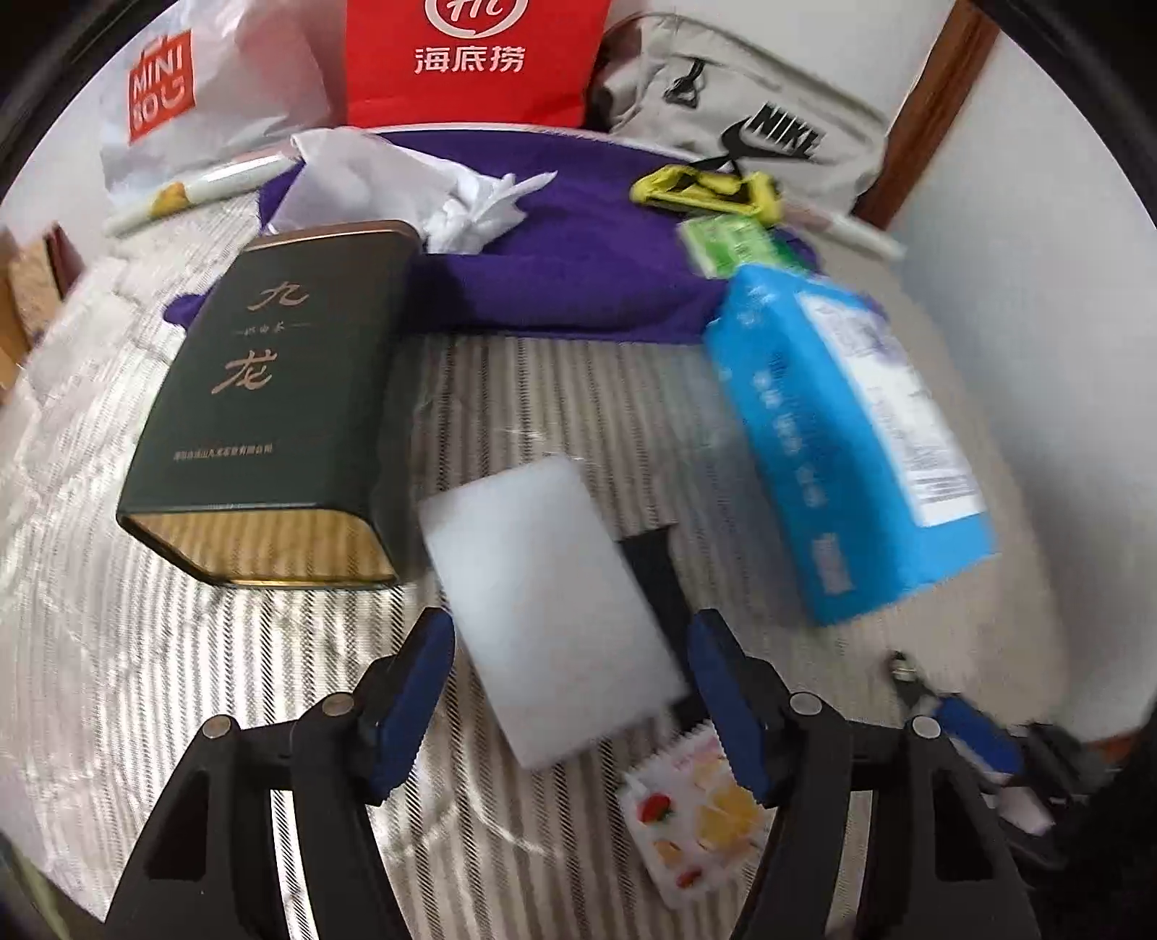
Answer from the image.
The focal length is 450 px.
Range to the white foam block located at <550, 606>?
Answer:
11.5 cm.
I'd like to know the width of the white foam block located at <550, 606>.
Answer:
4.9 cm.
